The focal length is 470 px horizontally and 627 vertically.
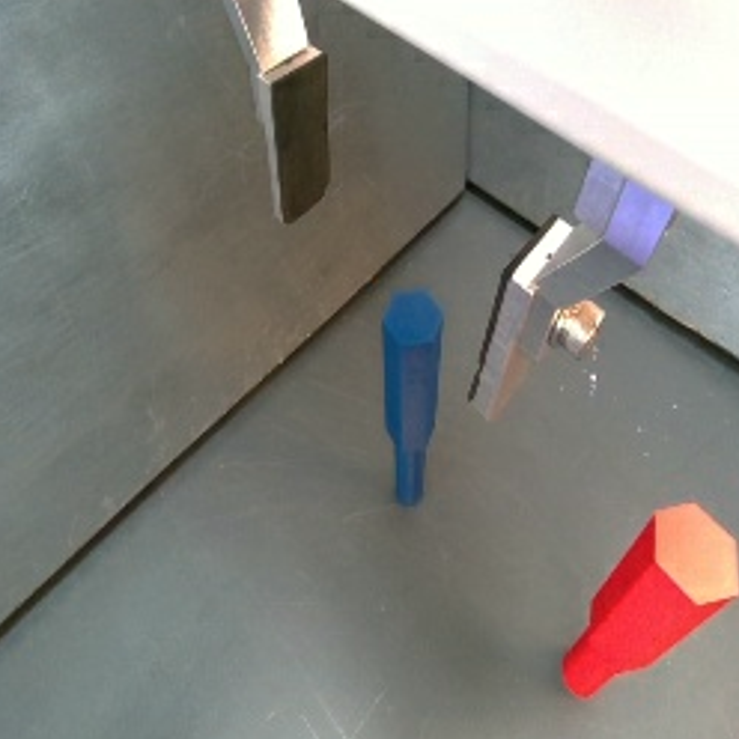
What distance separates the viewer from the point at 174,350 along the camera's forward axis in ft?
0.834

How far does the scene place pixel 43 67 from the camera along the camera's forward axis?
0.736ft

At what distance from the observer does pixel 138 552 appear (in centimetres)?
23.8

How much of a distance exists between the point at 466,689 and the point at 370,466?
3.72 inches

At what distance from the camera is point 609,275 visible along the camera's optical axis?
0.093 metres

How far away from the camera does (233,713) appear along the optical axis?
0.201 m

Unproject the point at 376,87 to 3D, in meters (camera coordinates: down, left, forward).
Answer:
(-0.141, -0.005, 0.312)

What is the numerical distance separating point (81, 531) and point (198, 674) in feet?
0.273

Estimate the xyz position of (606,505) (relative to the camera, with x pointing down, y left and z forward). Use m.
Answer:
(0.052, -0.121, 0.240)

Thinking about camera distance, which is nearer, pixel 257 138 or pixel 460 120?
pixel 257 138

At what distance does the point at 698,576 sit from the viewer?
12.3cm

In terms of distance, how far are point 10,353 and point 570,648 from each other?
28.1 cm

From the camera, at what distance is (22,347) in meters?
0.220

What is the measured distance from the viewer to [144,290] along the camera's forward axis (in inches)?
9.71

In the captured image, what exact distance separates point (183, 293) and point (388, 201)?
0.476 ft

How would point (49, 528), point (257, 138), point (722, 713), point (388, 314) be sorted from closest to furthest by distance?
point (388, 314) → point (722, 713) → point (49, 528) → point (257, 138)

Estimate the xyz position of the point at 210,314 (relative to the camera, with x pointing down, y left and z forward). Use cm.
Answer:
(-2.4, 9.1, 26.3)

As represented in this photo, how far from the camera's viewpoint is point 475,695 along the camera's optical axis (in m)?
0.201

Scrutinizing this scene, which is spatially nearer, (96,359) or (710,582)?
(710,582)

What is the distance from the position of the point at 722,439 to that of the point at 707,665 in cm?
9.7

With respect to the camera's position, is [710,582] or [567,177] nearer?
[710,582]

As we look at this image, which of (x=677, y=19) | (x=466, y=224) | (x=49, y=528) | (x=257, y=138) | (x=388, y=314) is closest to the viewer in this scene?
(x=677, y=19)

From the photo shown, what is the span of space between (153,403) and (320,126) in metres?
0.174
